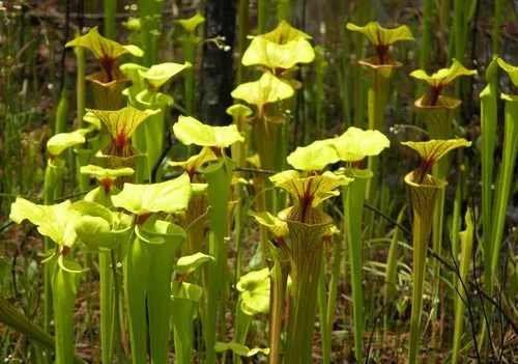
Input: How far away from the viewer does the yellow green leaf near (155, 196) sit? [meters]
Output: 1.67
Input: How far away from the viewer does the twig near (162, 157) sit? [meters]
Output: 1.98
Input: How far away from the viewer does the pitcher plant tube near (487, 176) sit? [meters]
Output: 2.13
Input: How far away from the viewer does point (134, 230) sit? [meters]
Output: 1.67
Input: How far away from the viewer does point (63, 247) sit? [meters]
Output: 1.76
Input: How far away from the viewer does point (214, 174) sit? [meters]
Output: 1.85
